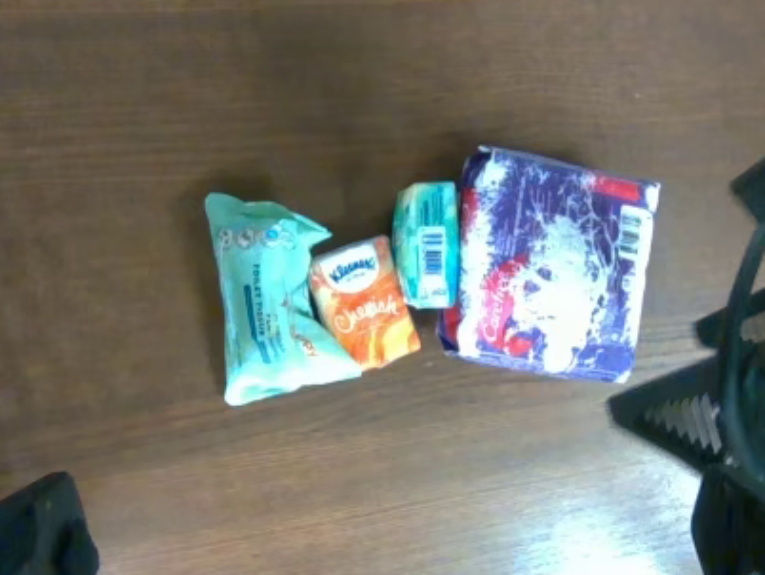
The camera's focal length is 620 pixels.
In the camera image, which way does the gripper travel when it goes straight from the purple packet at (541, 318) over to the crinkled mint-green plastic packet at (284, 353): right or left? left
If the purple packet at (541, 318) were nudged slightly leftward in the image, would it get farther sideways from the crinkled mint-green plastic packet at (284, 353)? no
